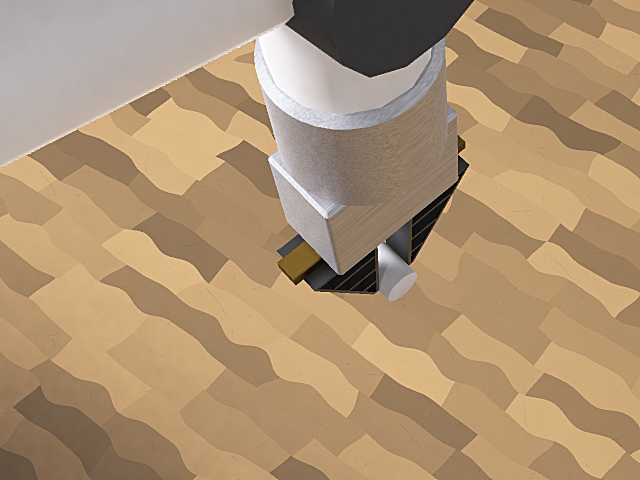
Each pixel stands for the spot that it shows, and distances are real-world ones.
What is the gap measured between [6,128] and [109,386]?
1.517 m

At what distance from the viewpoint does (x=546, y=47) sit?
2.091 metres

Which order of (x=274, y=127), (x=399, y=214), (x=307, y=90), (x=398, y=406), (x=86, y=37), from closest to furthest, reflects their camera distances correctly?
(x=86, y=37) → (x=307, y=90) → (x=274, y=127) → (x=399, y=214) → (x=398, y=406)

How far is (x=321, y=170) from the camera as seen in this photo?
1.316ft

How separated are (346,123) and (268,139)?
1628 millimetres

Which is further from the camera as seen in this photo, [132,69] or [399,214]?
[399,214]

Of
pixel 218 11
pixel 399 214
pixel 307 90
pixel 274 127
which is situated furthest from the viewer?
pixel 399 214

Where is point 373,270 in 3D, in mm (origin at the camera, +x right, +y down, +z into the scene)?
(23, 13, 506)

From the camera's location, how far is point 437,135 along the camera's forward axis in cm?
40.7

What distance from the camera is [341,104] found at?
367 millimetres

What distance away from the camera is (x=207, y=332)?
5.835ft

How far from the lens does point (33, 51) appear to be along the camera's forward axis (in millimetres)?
249

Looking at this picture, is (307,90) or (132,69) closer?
(132,69)

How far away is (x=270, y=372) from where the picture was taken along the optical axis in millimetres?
1735

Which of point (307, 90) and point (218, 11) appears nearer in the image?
point (218, 11)

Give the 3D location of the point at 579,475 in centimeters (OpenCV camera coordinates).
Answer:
(35.3, 32.0, 162.5)

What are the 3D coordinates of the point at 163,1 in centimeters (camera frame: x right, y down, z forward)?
(-3.5, -5.3, 26.6)

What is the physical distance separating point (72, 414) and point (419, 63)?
4.675 feet

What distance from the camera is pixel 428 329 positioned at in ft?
5.799

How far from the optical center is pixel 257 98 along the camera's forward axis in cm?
204.7

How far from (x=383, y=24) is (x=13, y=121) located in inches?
4.06

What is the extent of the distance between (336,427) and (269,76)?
52.66 inches

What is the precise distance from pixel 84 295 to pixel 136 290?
0.261 ft
